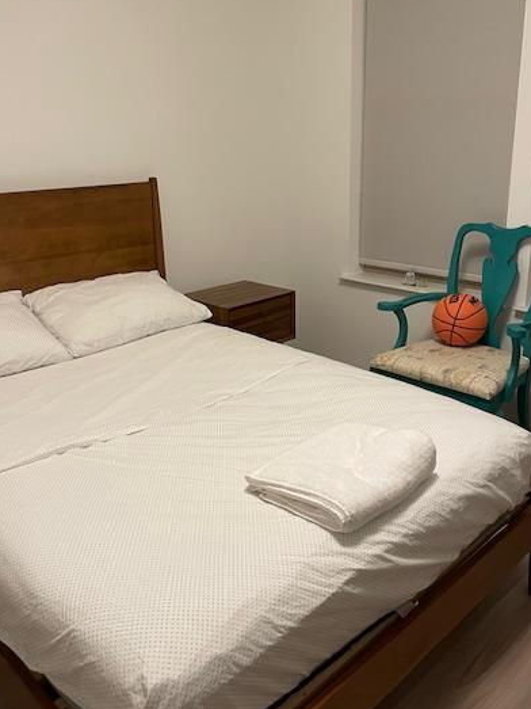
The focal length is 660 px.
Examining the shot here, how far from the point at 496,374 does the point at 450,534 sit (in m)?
1.14

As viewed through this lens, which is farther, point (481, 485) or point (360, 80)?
point (360, 80)

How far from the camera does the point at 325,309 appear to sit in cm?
375

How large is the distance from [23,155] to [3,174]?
118mm

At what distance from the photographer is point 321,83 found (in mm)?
3405

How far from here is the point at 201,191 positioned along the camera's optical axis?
3.37 metres

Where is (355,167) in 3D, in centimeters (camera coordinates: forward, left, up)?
(342, -47, 98)

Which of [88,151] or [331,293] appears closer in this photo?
[88,151]

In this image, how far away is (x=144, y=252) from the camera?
3.10 metres

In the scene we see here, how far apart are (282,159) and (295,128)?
183 millimetres

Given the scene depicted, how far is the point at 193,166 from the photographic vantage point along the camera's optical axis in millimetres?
3308

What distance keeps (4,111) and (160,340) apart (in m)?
1.10

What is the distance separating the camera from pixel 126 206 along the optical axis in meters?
2.99

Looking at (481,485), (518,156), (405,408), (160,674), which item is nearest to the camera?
(160,674)

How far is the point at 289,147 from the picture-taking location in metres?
3.68

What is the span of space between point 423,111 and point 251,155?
0.94 metres

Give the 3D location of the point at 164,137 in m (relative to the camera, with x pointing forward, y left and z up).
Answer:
(3.16, 0.48, 1.04)

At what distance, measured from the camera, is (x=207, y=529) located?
1412 mm

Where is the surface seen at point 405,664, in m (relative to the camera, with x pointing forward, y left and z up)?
(1.56, -0.33, -0.73)

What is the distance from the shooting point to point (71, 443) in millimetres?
1830

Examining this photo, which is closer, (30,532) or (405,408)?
(30,532)

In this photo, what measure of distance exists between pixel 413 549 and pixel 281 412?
645 millimetres

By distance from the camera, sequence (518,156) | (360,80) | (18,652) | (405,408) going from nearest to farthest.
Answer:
(18,652) < (405,408) < (518,156) < (360,80)
